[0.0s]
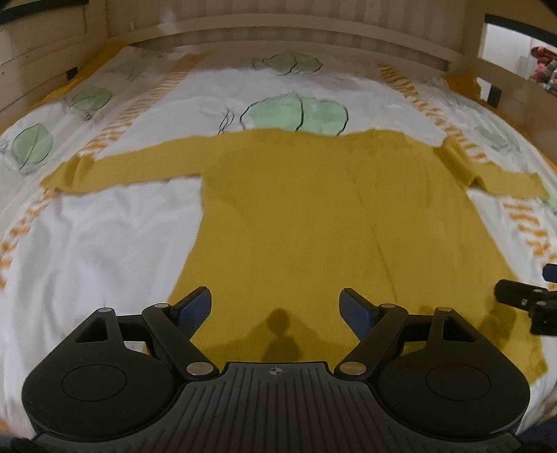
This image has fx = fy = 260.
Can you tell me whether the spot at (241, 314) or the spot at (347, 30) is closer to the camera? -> spot at (241, 314)
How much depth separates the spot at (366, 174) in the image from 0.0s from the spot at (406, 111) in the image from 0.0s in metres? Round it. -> 0.22
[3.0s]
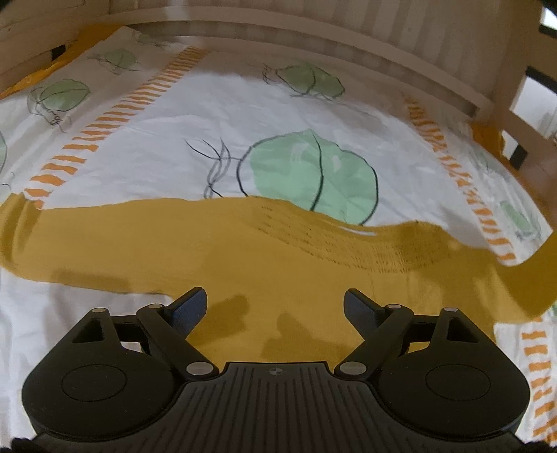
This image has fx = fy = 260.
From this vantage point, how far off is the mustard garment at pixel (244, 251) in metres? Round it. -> 0.27
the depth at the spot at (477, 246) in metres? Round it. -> 0.36
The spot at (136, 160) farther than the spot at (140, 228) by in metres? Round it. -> 0.08
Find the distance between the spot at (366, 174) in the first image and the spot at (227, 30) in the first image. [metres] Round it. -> 1.07
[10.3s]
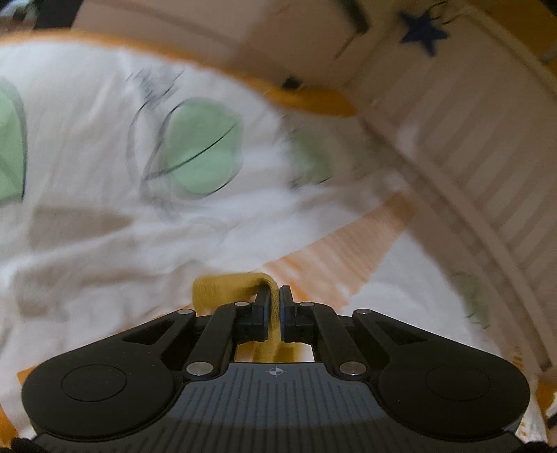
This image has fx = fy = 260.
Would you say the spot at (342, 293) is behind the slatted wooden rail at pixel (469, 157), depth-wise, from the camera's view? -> no
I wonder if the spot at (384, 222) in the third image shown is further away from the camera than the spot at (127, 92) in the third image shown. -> yes
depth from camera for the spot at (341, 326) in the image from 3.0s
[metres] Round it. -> 0.23
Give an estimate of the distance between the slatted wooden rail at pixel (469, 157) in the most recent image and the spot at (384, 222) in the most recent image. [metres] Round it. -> 0.58
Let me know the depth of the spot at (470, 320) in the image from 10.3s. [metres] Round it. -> 0.56
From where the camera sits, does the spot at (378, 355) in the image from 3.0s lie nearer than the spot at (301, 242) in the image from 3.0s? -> yes
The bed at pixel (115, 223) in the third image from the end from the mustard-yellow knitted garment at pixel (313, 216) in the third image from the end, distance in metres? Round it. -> 0.24
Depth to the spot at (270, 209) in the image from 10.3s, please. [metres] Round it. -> 0.36
